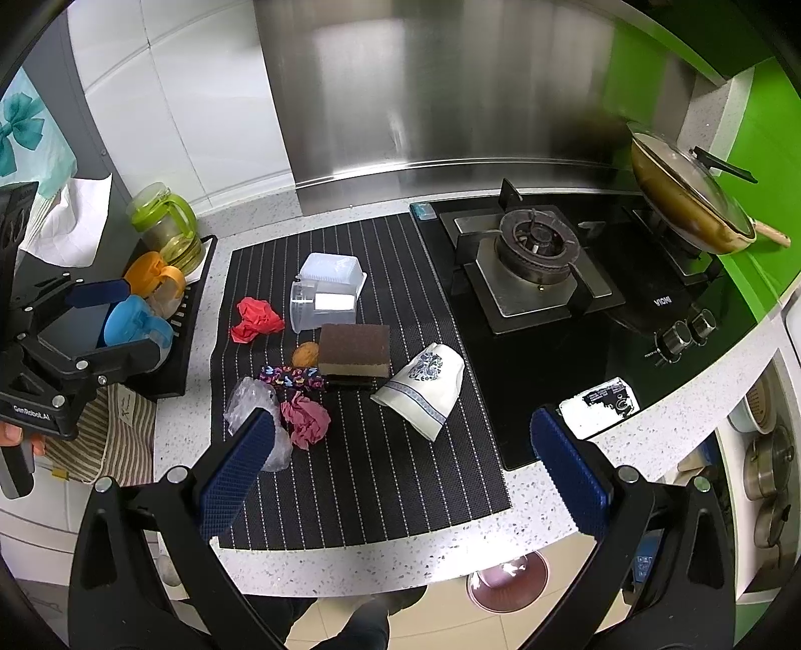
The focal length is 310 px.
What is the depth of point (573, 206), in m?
0.484
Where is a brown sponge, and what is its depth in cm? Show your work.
Pixel: (349, 348)
Edge pixels: (319, 348), (388, 351)
Size in pixels = √((388 − 319)² + (351 − 348)²) = 69 px
Physical size ≈ 6.8 cm
Distance = focal length × physical size ÷ size in pixels = 310 × 6.8 ÷ 69 = 30.6 cm
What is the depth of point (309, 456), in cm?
27.9
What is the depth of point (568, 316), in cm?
34.3
